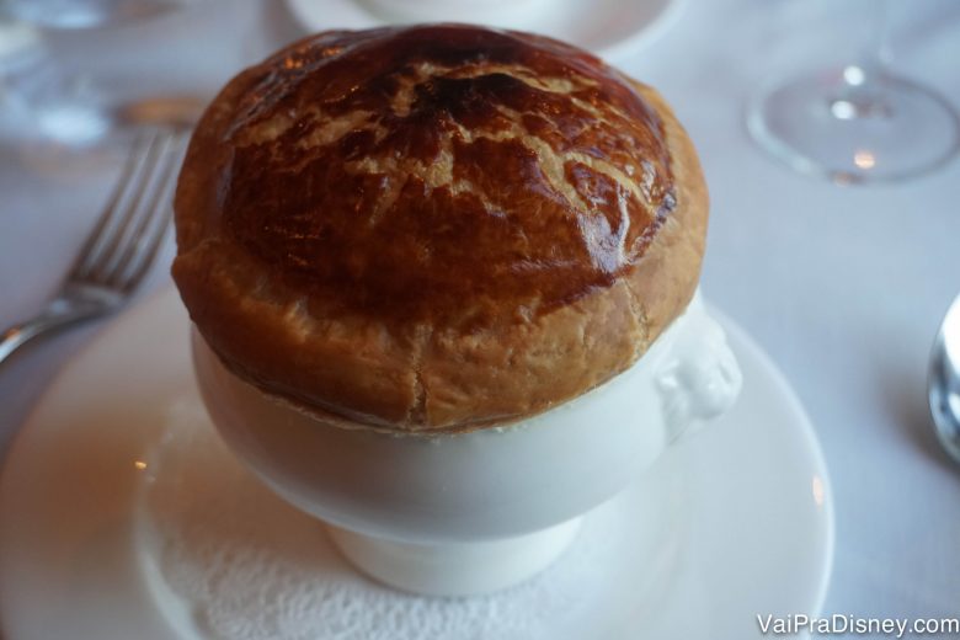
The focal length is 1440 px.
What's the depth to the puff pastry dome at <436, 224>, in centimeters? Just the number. 29.4
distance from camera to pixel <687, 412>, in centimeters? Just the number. 32.2
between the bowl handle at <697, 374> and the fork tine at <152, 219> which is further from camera fork tine
